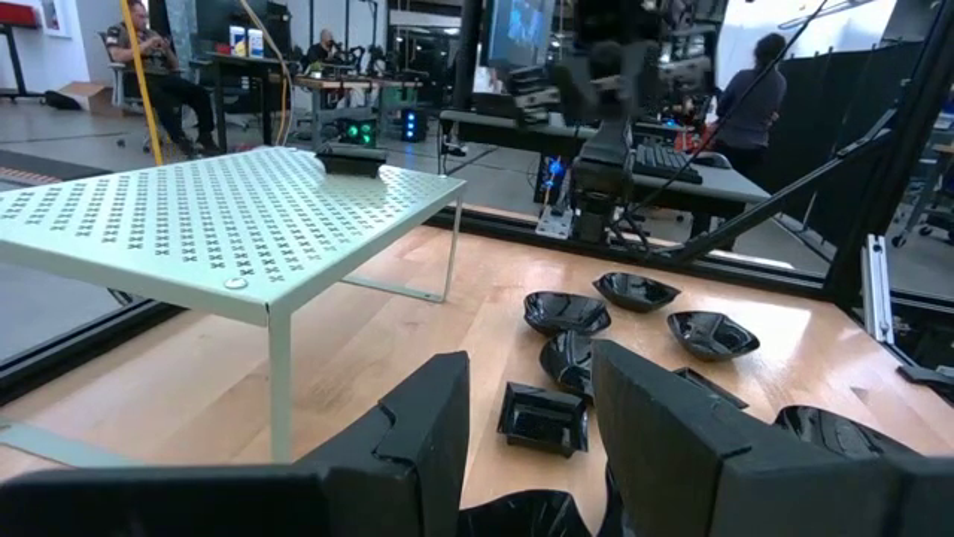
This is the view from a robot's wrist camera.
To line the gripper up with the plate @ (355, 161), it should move 124 mm to the left and 2 mm up.
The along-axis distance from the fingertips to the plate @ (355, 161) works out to 344 mm.
